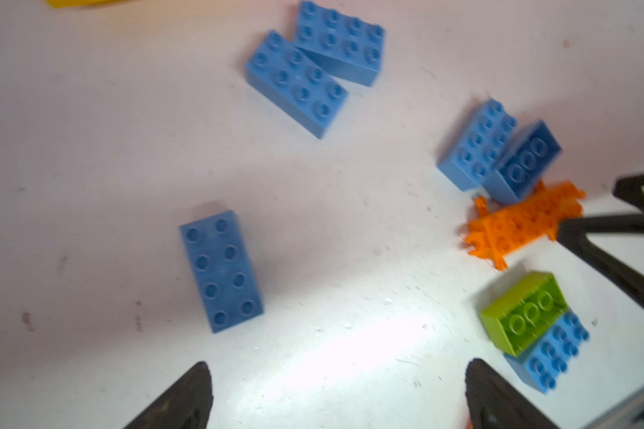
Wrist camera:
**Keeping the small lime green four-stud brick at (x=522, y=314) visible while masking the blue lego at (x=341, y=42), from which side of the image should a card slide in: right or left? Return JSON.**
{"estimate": "left"}

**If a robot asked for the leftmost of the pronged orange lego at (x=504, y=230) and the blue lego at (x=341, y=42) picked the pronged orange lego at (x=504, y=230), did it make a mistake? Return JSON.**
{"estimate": "yes"}

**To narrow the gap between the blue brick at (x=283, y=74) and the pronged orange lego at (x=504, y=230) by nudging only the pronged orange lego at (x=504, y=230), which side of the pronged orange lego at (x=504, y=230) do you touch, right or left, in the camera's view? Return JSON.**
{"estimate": "right"}

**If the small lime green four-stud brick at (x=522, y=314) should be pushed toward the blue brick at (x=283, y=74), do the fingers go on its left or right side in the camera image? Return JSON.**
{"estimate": "right"}

